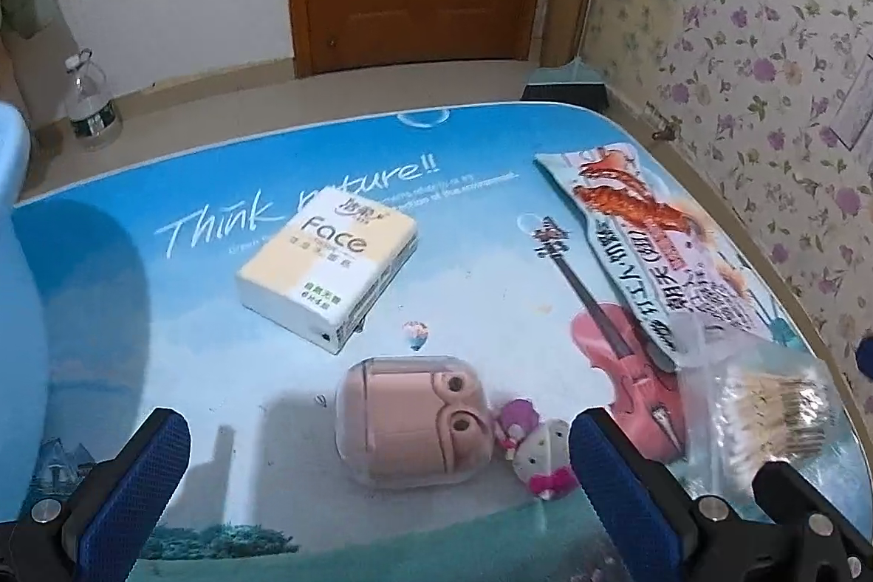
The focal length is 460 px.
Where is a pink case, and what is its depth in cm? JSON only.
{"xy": [414, 422], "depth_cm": 12.5}
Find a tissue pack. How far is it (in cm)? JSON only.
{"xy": [329, 271], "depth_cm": 16.5}
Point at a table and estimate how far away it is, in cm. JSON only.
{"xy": [263, 563], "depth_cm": 11.7}
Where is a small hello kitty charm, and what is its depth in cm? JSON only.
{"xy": [540, 456], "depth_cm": 12.6}
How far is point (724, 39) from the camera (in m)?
0.780
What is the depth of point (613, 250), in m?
0.195
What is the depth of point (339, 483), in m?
0.135
